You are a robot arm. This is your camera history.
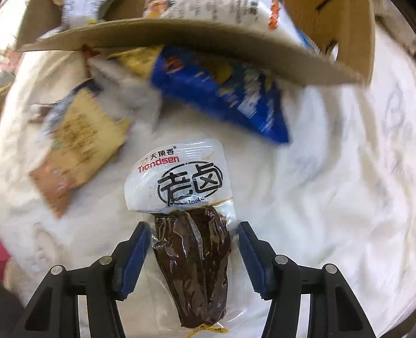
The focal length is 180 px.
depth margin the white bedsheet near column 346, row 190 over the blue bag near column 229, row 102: 2 centimetres.
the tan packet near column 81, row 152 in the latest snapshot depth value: 12 centimetres.
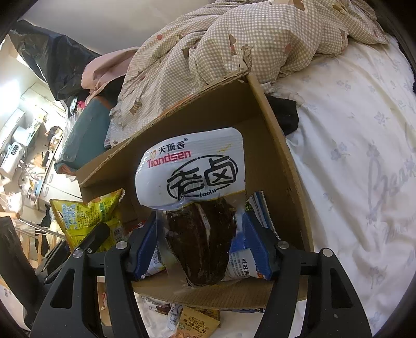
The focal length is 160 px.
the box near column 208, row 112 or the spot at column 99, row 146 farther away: The spot at column 99, row 146.
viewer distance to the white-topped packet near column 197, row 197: 10 centimetres.
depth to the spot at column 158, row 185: 9 centimetres.
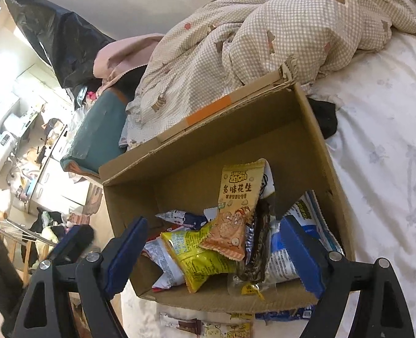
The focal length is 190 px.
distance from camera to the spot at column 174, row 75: 53 centimetres.
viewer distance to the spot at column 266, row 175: 20 centimetres.
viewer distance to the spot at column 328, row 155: 11 centimetres.
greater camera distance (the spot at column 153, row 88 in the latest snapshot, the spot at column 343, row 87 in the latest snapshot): The spot at column 153, row 88 in the latest snapshot.
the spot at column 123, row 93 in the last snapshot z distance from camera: 82 centimetres.
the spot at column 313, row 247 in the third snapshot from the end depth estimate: 11 centimetres.
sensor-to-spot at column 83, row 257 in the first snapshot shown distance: 12 centimetres.
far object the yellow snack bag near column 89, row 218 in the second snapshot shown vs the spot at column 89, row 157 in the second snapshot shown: The spot at column 89, row 157 in the second snapshot shown.
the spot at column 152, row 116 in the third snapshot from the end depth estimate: 13 centimetres.
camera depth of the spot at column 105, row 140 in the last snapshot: 62 centimetres.
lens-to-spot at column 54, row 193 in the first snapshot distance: 12 centimetres.
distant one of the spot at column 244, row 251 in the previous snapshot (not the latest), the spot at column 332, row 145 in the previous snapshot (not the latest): The spot at column 332, row 145 in the previous snapshot (not the latest).
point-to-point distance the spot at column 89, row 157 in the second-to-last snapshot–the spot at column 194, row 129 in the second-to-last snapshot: 55 centimetres.
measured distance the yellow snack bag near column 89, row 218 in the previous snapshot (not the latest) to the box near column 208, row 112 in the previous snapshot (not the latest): 17 centimetres.
